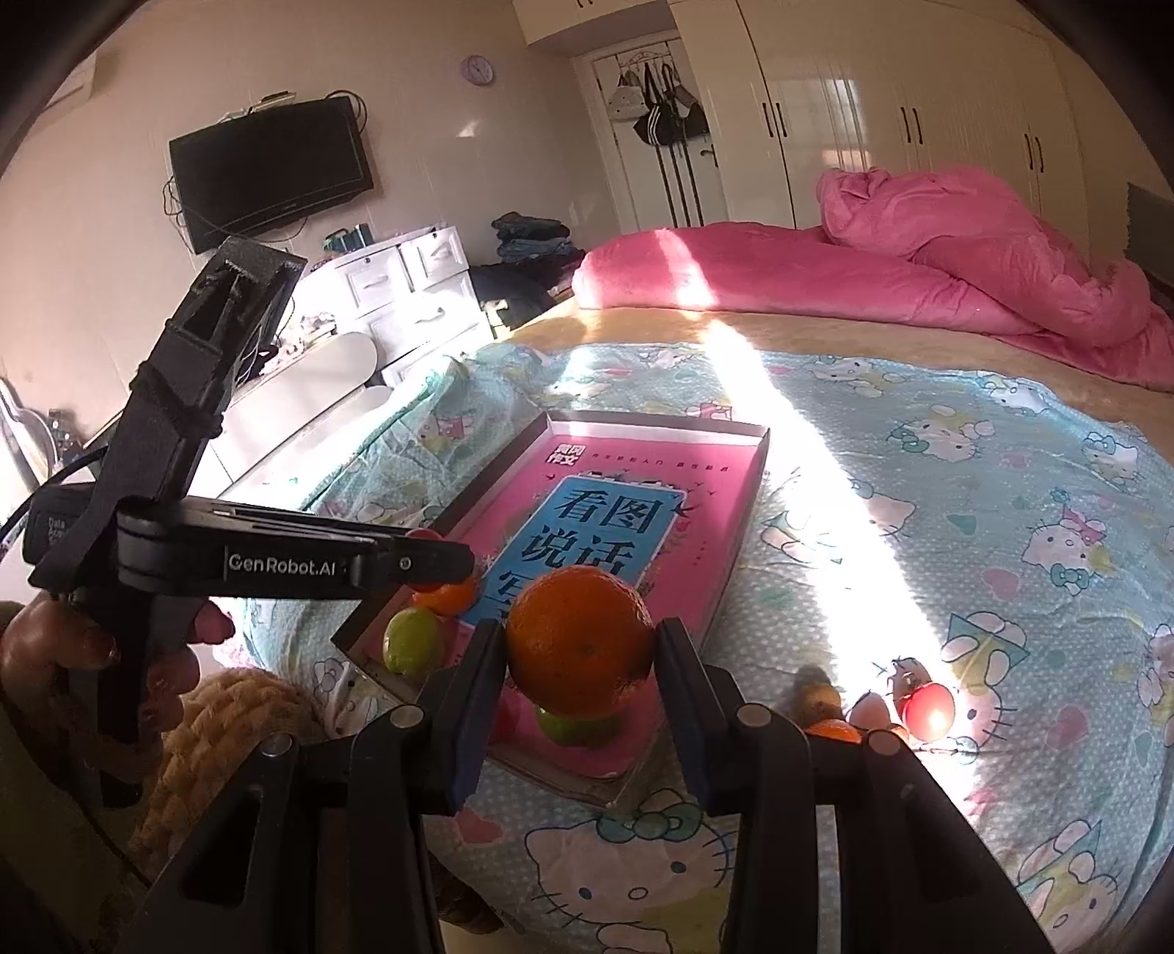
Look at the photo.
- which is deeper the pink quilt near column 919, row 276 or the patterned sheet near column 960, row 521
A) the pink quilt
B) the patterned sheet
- A
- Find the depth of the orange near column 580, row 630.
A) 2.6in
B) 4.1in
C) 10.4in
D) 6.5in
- B
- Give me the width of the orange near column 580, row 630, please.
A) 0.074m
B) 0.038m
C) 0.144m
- B
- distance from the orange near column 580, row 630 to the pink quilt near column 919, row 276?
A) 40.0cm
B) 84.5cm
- B
